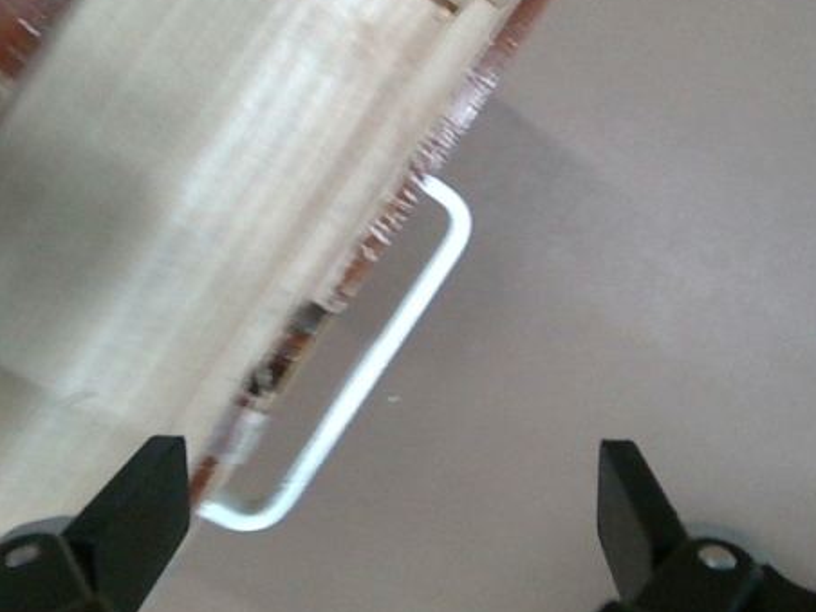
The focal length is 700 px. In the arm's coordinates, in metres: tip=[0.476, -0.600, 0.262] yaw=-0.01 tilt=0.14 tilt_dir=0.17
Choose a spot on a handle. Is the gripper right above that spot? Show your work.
Handle: at (233, 511)
Going straight down, the gripper lands at: (370, 343)
Gap right in the picture ≈ -0.054 m
Gap up in the picture ≈ -0.059 m
Picture right, in the arm's axes = (cos(yaw), sin(yaw)) = (cos(-0.01), sin(-0.01)) = (1.000, -0.010)
Picture up, in the arm's axes = (-sin(yaw), cos(yaw)) = (0.010, 1.000)
Move = gap right * picture right + gap up * picture up = -0.054 * (1.000, -0.010) + (-0.059) * (0.010, 1.000) = (-0.055, -0.058) m
Target = tip + move = (0.476, -0.600) + (-0.055, -0.058) = (0.421, -0.658) m
Distance to move = sqrt((-0.055)^2 + (-0.058)^2) = 0.080 m
Lined up (within 0.02 m)? 0.080 >= 0.02, so no
